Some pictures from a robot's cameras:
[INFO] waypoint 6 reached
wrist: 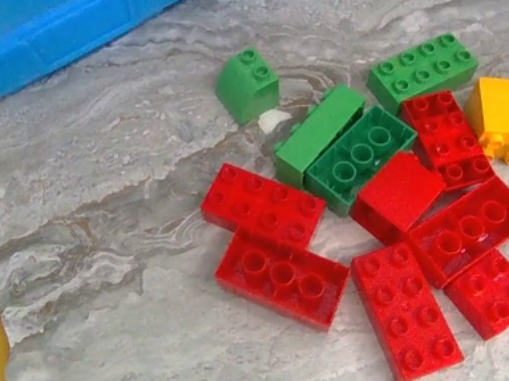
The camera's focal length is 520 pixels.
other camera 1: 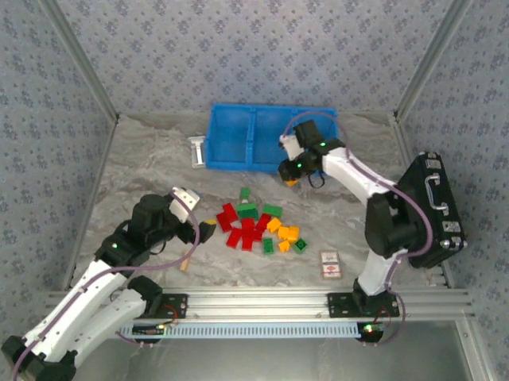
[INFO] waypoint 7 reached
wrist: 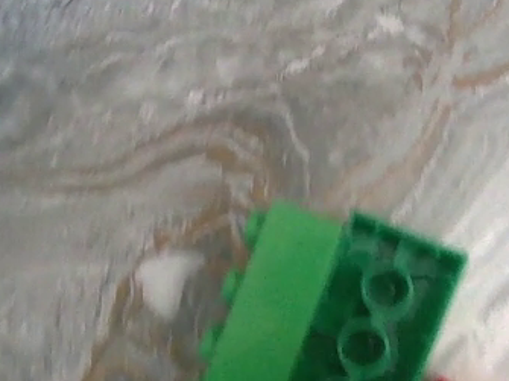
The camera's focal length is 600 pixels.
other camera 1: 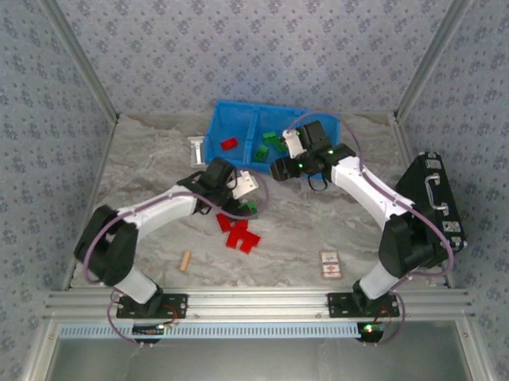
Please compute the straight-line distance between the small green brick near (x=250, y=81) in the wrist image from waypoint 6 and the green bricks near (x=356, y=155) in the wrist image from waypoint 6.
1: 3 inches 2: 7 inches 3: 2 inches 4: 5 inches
1
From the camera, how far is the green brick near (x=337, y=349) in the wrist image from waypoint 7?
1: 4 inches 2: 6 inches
2
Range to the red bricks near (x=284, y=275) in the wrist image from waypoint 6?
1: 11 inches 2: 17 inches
1
